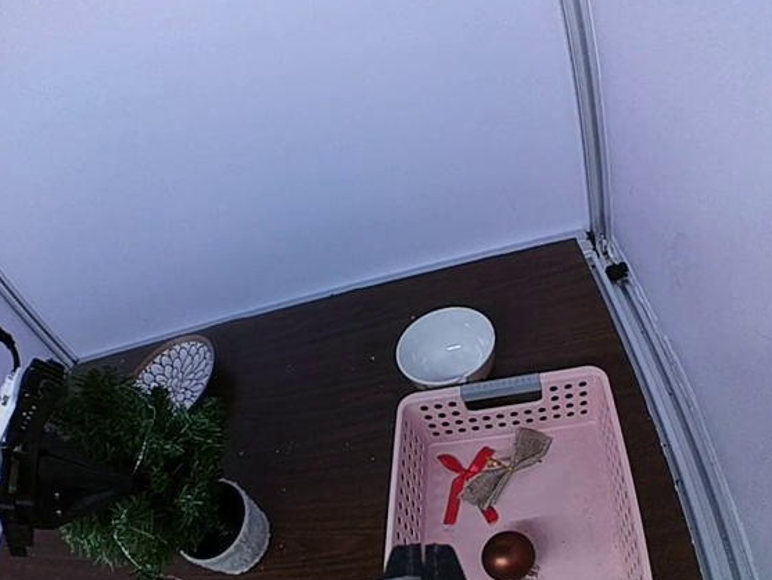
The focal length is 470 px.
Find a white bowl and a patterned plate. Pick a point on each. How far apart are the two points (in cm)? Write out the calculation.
White bowl: pixel (445, 350), depth ~ 58.5 cm
Patterned plate: pixel (178, 367), depth ~ 75.2 cm
Offset across the image ~ 45.6 cm
Depth offset = 75.2 - 58.5 = 16.7 cm
Distance = sqrt(offset across the image**2 + depth offset**2) = sqrt(45.6**2 + 16.7**2) = 48.6 cm
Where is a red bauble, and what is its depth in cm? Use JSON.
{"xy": [507, 555], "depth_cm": 36.4}
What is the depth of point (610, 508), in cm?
40.3
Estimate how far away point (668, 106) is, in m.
0.376
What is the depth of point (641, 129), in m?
0.463
